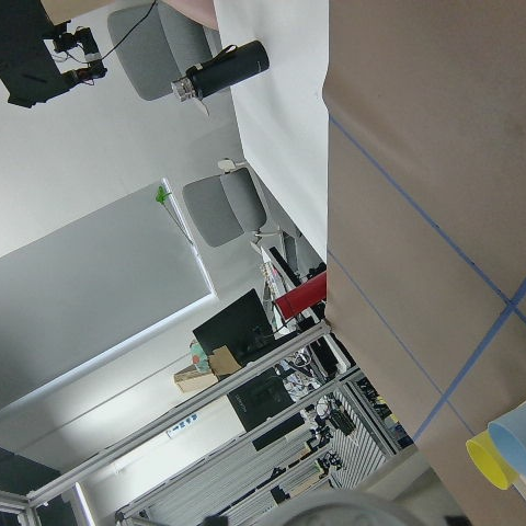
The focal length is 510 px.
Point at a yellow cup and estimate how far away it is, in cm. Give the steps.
Location: (483, 454)
Endpoints: (473, 437), (508, 486)
Span in the image = √((508 - 473)² + (486 - 437)²) = 60 px
Physical span ≈ 8.1 cm
Distance from the camera = focal length × physical span / span in the image = 510 × 8.1 / 60 = 68.8 cm
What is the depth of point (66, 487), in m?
1.32
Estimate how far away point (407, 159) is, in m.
0.67
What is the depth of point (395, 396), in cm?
126.4
